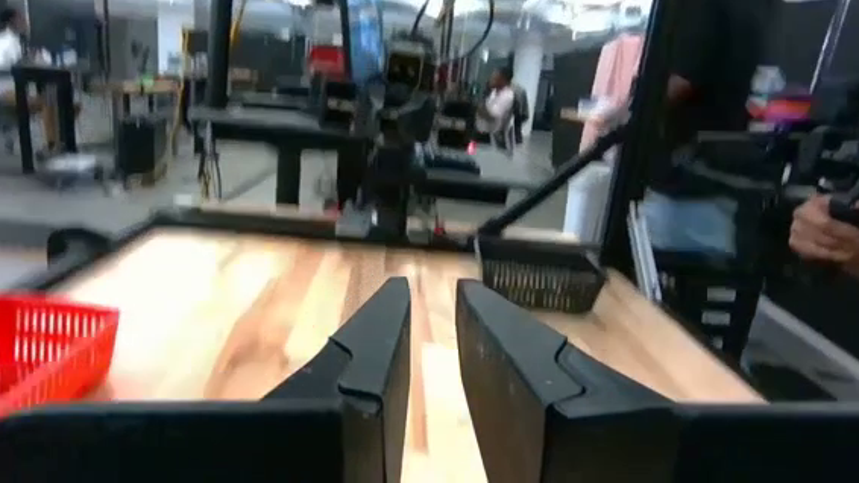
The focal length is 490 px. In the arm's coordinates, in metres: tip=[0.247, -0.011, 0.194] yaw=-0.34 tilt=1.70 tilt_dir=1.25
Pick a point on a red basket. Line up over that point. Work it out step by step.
Red basket: pixel (29, 344)
Going straight down, the gripper lands: below the image
Gap right in the image ≈ -0.289 m
Gap up in the image ≈ 0.259 m
Image right, in the arm's axes = (cos(yaw), sin(yaw)) = (cos(-0.34), sin(-0.34)) = (0.943, -0.333)
Image up, in the arm's axes = (-sin(yaw), cos(yaw)) = (0.333, 0.943)
Move = gap right · image right + gap up · image up = -0.289 · (0.943, -0.333) + 0.259 · (0.333, 0.943) = (-0.186, 0.340) m
Goal = tip + move = (0.247, -0.011) + (-0.186, 0.340) = (0.061, 0.329) m
Length of the move = √((-0.186)² + 0.340²) = 0.388 m
Lined up to begin with (within 0.02 m)? 0.388 ≥ 0.02, so no
